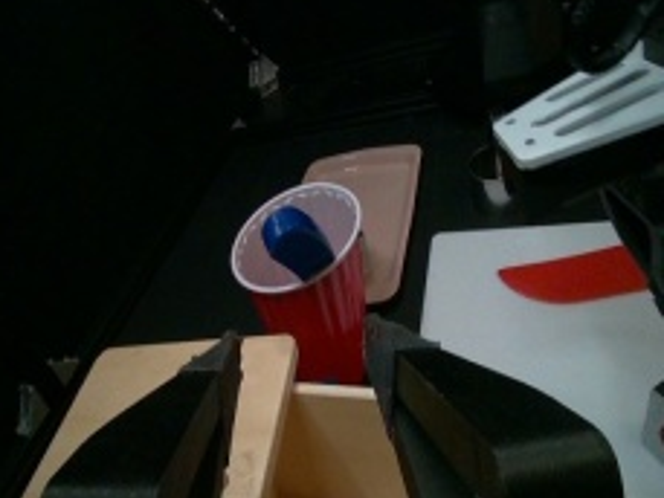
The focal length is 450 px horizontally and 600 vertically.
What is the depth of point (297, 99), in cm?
74.9
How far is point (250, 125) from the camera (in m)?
0.717
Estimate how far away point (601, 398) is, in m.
0.276
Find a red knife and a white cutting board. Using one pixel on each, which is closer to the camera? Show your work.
Red knife: at (610, 270), depth ≈ 33.1 cm
White cutting board: at (604, 360), depth ≈ 29.0 cm
Comparison: 29.0 < 33.1
Closer to the camera: white cutting board
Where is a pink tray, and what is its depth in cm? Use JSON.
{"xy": [384, 180], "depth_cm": 51.2}
